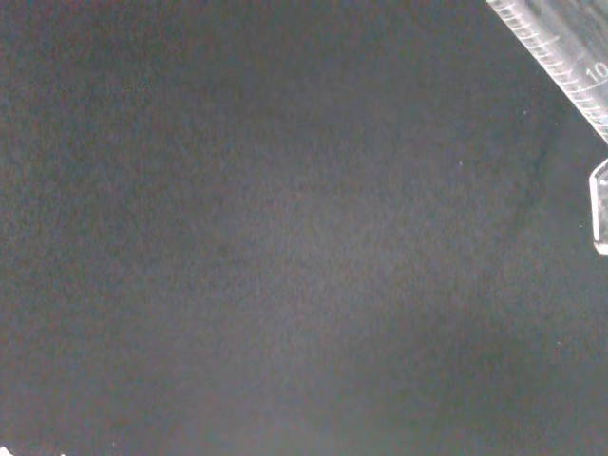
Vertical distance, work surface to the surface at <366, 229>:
0 millimeters.
